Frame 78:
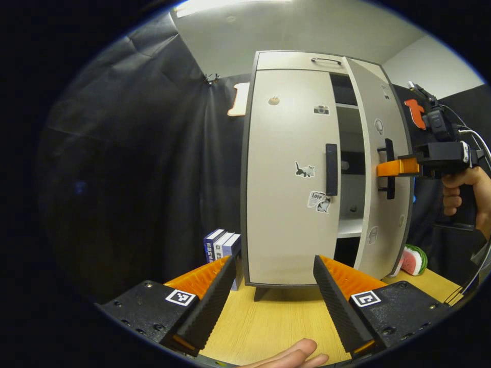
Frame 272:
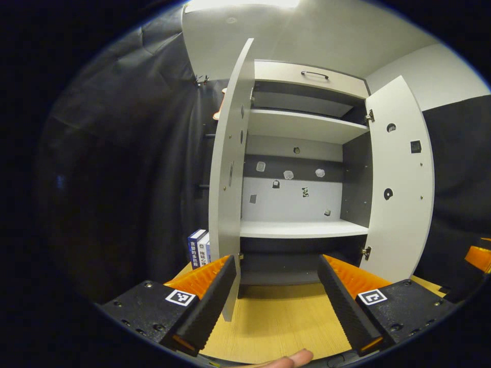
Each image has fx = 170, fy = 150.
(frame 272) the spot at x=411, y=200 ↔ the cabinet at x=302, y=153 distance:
55cm
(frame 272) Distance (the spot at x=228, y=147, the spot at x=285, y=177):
53cm
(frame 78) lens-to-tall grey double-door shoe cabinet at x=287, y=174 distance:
39cm
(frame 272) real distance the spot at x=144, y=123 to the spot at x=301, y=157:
72cm
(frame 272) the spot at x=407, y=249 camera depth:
23cm
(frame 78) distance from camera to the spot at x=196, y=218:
87cm
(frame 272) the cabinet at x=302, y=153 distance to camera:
74cm
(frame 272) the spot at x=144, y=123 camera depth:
52cm
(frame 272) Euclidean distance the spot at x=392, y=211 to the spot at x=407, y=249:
15cm
